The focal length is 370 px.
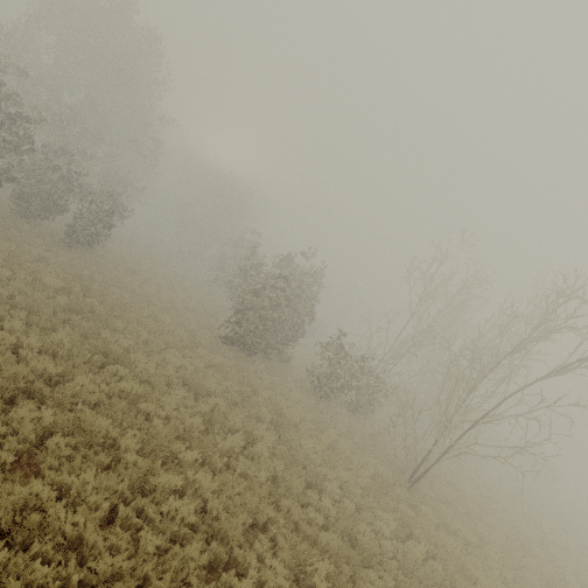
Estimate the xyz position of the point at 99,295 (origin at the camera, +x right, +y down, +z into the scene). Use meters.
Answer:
(-8.82, 0.13, 16.43)

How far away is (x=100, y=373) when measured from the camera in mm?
9371

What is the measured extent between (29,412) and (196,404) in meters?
4.92

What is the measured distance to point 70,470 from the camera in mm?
6038

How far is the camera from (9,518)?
14.2 ft

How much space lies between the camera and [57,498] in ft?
18.4

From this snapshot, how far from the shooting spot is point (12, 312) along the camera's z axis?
985 centimetres

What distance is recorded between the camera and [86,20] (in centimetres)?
2486

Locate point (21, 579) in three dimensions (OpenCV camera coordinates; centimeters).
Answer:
(-316, 331, 394)

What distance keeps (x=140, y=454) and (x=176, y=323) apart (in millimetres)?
11455

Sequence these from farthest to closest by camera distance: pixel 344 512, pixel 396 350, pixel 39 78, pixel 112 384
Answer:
pixel 39 78, pixel 396 350, pixel 344 512, pixel 112 384

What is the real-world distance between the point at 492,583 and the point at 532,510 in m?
16.3

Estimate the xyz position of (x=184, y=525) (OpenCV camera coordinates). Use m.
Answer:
(-2.00, 4.24, 6.43)

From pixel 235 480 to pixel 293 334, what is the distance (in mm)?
13781

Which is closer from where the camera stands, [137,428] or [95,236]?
[137,428]

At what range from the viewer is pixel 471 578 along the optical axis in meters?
10.2

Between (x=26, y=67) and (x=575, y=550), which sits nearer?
(x=575, y=550)

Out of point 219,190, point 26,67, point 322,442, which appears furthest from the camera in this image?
point 219,190

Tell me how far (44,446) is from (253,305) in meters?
12.5

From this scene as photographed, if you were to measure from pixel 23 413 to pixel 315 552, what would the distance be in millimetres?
6297

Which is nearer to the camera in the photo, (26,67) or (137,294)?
(137,294)

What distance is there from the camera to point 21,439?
6.04 metres
